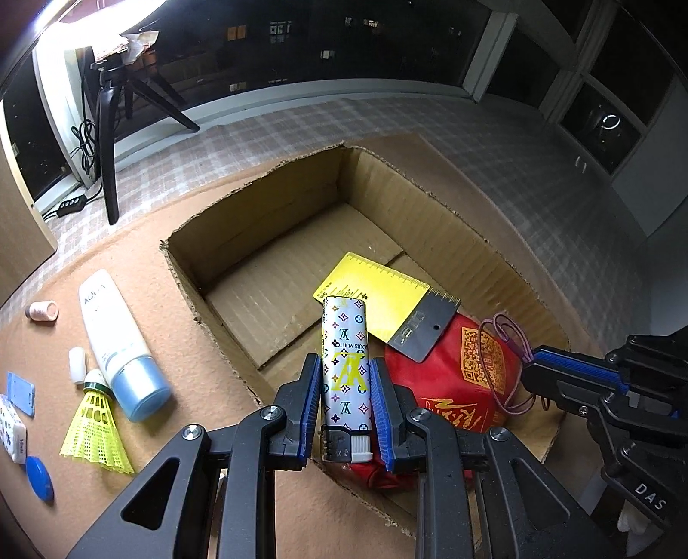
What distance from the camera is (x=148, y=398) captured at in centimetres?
12.6

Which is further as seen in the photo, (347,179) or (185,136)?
(185,136)

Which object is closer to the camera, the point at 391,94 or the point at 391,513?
the point at 391,513

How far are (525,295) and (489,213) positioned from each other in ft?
0.539

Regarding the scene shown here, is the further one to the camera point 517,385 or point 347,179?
point 347,179

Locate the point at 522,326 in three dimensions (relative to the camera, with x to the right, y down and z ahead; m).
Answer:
(0.141, 0.027, 0.175)

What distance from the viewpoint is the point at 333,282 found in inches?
7.63

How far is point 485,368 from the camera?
13.3cm

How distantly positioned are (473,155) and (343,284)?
1.169ft

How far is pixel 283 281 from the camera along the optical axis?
199mm

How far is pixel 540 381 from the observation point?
97mm

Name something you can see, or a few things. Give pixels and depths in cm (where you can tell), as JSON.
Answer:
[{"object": "white patterned lighter", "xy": [346, 357], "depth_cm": 11.7}, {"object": "yellow shuttlecock", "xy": [95, 426]}, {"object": "cardboard box", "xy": [275, 194], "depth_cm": 18.4}, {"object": "blue cap", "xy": [40, 477]}, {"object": "brown desk", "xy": [192, 387], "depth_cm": 15.7}, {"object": "small pink bottle", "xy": [42, 310]}]

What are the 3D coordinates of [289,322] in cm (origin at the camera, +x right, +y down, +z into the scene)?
(-3.9, 2.1, 18.4)

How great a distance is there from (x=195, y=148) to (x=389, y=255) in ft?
0.977

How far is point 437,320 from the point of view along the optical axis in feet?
0.503

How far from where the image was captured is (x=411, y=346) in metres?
0.147

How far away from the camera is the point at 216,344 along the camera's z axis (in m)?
0.112

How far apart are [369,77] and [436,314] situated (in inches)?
20.96
